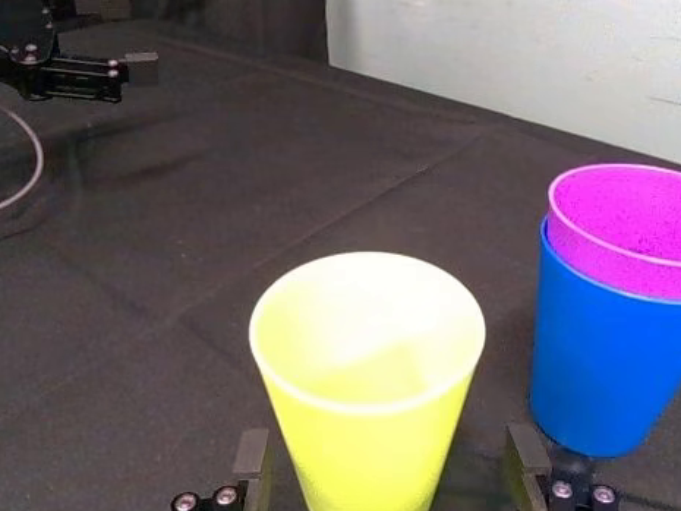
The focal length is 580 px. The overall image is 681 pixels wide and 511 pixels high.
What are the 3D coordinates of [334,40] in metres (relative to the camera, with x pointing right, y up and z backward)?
(-0.009, 0.359, -0.969)

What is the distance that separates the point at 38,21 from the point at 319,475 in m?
0.314

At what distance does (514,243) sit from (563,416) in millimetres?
143

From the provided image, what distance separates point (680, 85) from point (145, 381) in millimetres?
627

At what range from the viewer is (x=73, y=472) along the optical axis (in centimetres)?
21.4

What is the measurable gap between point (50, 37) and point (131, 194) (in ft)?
0.346

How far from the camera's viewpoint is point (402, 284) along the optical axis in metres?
0.181

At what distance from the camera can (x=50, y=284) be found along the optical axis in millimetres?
311

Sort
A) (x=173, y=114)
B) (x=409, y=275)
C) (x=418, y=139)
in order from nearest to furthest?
1. (x=409, y=275)
2. (x=418, y=139)
3. (x=173, y=114)

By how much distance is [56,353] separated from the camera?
0.267 metres

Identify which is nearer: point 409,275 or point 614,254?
point 614,254

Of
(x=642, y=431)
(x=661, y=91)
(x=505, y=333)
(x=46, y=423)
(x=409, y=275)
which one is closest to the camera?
(x=409, y=275)

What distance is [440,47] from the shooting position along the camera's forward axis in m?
0.823

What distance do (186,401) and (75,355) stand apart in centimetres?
6.5

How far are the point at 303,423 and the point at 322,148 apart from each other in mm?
327

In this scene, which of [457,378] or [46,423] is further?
[46,423]

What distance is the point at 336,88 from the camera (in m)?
0.557

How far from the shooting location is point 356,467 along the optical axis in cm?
14.9

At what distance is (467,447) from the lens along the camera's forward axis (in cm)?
21.9

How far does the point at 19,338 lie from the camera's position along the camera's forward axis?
27.7cm

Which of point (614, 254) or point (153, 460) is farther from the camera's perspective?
point (153, 460)

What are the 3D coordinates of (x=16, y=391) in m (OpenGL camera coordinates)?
(-0.140, -0.059, -0.249)

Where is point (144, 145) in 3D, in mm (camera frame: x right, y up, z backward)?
(-155, 87, -459)
